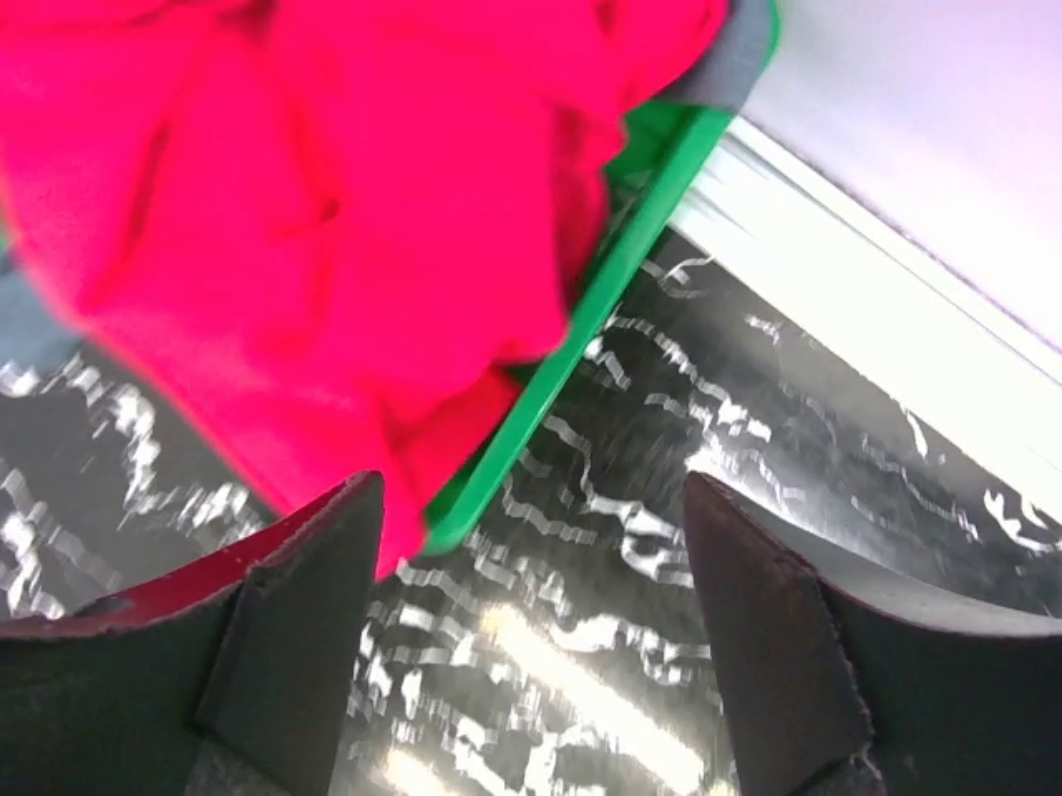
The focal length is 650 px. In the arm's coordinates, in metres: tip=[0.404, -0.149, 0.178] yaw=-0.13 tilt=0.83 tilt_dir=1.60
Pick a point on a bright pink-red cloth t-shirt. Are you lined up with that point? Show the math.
Bright pink-red cloth t-shirt: pixel (332, 216)
Going straight down, the gripper lands at: (593, 428)
Error right in the picture ≈ -0.079 m
Error up in the picture ≈ 0.080 m
Picture right, in the arm's axes = (cos(yaw), sin(yaw)) = (cos(-0.13), sin(-0.13)) = (0.992, -0.130)
Picture up, in the arm's axes = (-sin(yaw), cos(yaw)) = (0.130, 0.992)
Move = error right · picture right + error up · picture up = -0.079 · (0.992, -0.130) + 0.080 · (0.130, 0.992) = (-0.068, 0.090) m
Goal = tip + move = (0.404, -0.149) + (-0.068, 0.090) = (0.336, -0.059) m
Length of the move = √((-0.068)² + 0.090²) = 0.113 m
Lined up (within 0.02 m)? 0.113 ≥ 0.02, so no
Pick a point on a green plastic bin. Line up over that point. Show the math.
Green plastic bin: pixel (555, 373)
Going straight down, the gripper lands at: (593, 428)
Error right in the picture ≈ -0.008 m
Error up in the picture ≈ 0.026 m
Picture right, in the arm's axes = (cos(yaw), sin(yaw)) = (cos(-0.13), sin(-0.13)) = (0.992, -0.130)
Picture up, in the arm's axes = (-sin(yaw), cos(yaw)) = (0.130, 0.992)
Move = error right · picture right + error up · picture up = -0.008 · (0.992, -0.130) + 0.026 · (0.130, 0.992) = (-0.005, 0.027) m
Goal = tip + move = (0.404, -0.149) + (-0.005, 0.027) = (0.399, -0.122) m
Length of the move = √((-0.005)² + 0.027²) = 0.027 m
Already lined up (within 0.02 m)? 0.027 ≥ 0.02, so no
